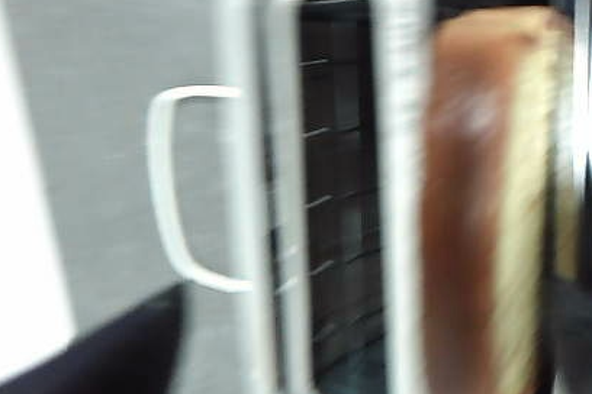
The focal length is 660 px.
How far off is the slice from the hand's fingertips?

3.5 cm

